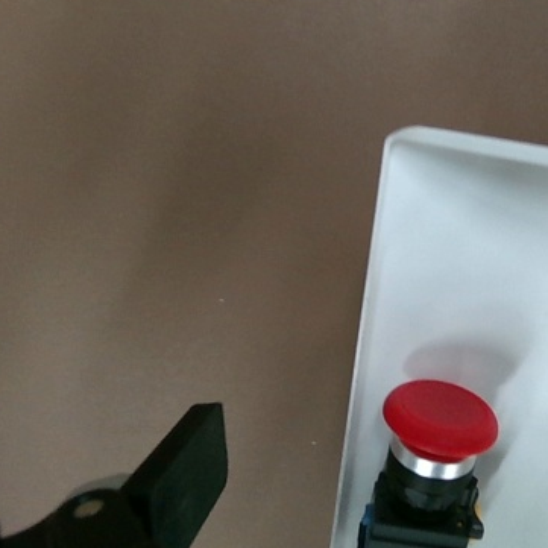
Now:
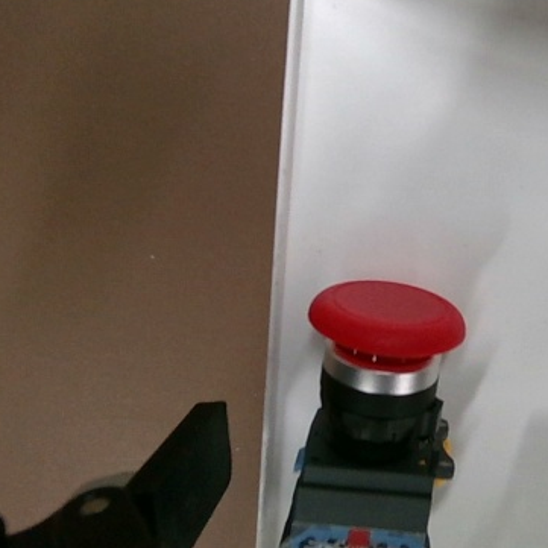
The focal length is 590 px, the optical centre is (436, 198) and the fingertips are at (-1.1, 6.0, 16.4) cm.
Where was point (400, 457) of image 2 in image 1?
[444, 520]
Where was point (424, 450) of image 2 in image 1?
[461, 514]
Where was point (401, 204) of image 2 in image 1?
[454, 323]
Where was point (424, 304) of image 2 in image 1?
[468, 412]
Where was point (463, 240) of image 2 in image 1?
[499, 352]
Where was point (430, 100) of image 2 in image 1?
[481, 247]
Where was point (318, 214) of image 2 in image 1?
[391, 329]
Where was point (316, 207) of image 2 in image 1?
[390, 324]
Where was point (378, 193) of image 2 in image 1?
[437, 315]
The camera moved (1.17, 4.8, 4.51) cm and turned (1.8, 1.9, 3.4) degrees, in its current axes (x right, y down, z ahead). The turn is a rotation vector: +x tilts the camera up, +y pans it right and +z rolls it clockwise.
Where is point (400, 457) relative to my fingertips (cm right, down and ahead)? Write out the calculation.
Match in image 1: (444, 520)
Lens distortion: small
With the camera's turn undone = (444, 520) rotated by (-1.8, -1.9, -3.4) degrees = (444, 544)
Parallax in y = 544 − 457 = 87 px
Pixels from centre = 544 − 198 = 346 px
Depth = (focal length × move down − pixels from centre × move ahead) / parallax = (590 × 4.8 − 346 × 4.51) / 87 = (2832 − 1560.46) / 87 = 1271.54 / 87 = 14.6 cm
Right of the camera = (x − centre x) × depth / focal length = (400 − 436) × 14.6 / 590 = -0.9 cm
Down from the camera = (y − centre y) × depth / focal length = (457 − 198) × 14.6 / 590 = 6.4 cm
Offset = (right, down, depth) − fingertips = (-0.9, 6.4, 14.6) − (-1.1, 6.0, 16.4) = (0.2, 0.4, -1.8) cm
Between the fingers? yes
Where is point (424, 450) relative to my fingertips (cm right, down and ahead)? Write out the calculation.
Match in image 1: (461, 514)
Lens distortion: small
With the camera's turn undone = (461, 514) rotated by (-1.8, -1.9, -3.4) degrees = (461, 536)
Parallax in y = 536 − 450 = 86 px
Pixels from centre = 536 − 198 = 338 px
Depth = (focal length × move down − pixels from centre × move ahead) / parallax = (590 × 4.8 − 338 × 4.51) / 86 = (2832 − 1524.38) / 86 = 1307.62 / 86 = 15.2 cm
Right of the camera = (x − centre x) × depth / focal length = (424 − 436) × 15.2 / 590 = -0.3 cm
Down from the camera = (y − centre y) × depth / focal length = (450 − 198) × 15.2 / 590 = 6.5 cm
Offset = (right, down, depth) − fingertips = (-0.3, 6.5, 15.2) − (-1.1, 6.0, 16.4) = (0.8, 0.5, -1.2) cm
Between the fingers? yes
